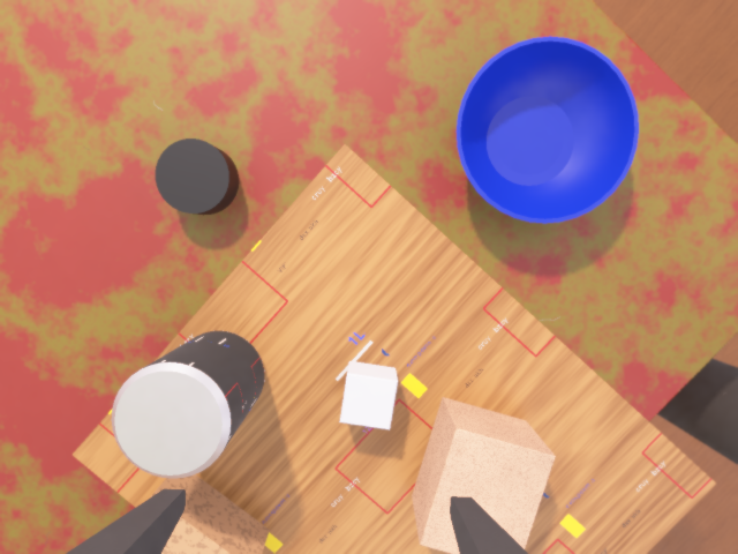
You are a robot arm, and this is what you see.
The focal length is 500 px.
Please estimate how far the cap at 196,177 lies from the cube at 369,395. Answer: 20.9cm
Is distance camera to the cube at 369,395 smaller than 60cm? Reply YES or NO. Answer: YES
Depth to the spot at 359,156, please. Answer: 40.1cm
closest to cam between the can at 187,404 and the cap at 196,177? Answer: the can
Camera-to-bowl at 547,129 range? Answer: 39.5cm
